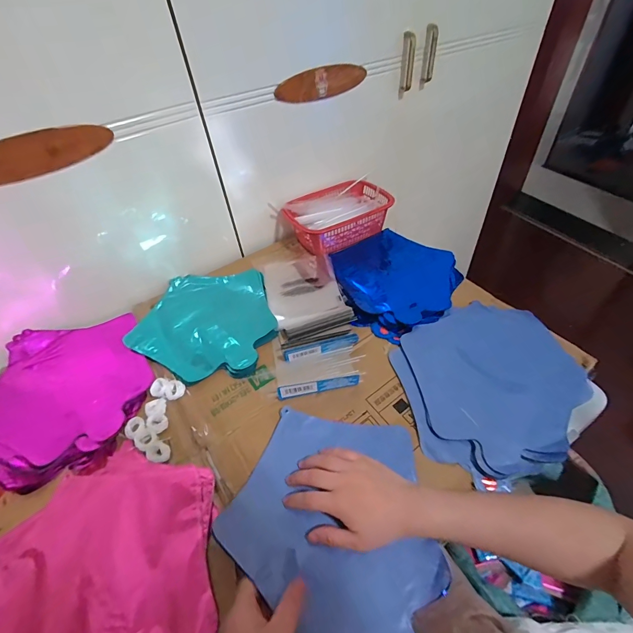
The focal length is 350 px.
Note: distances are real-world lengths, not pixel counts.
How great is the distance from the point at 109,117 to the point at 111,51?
10.4 centimetres

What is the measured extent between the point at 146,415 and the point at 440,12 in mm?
875

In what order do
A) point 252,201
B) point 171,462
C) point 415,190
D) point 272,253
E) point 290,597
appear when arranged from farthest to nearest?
1. point 415,190
2. point 272,253
3. point 252,201
4. point 171,462
5. point 290,597

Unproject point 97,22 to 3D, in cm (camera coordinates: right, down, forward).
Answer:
(-36.0, -48.6, 56.1)

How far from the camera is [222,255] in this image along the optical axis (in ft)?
2.39

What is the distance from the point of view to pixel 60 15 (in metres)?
0.54

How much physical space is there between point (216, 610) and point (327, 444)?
0.620 ft

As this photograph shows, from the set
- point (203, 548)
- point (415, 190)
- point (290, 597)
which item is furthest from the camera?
point (415, 190)

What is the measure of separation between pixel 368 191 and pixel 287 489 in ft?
1.98

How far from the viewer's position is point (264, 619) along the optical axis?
31.3 centimetres

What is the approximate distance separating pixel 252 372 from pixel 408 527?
11.13 inches

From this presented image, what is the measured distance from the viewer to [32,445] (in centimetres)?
47.7

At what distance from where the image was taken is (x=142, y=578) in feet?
1.21

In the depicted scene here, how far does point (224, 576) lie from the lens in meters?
0.37

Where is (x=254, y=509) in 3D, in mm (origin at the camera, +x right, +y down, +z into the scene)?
(-67, 211, 399)

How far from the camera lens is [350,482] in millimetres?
394

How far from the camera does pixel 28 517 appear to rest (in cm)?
42.5

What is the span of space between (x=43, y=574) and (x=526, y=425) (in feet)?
1.86

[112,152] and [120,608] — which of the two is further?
[112,152]

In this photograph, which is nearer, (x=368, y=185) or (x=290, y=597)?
(x=290, y=597)

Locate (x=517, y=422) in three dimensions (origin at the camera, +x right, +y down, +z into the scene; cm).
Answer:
(26.7, 13.9, 45.3)

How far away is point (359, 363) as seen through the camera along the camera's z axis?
20.57 inches

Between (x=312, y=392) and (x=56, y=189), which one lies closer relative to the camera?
(x=312, y=392)
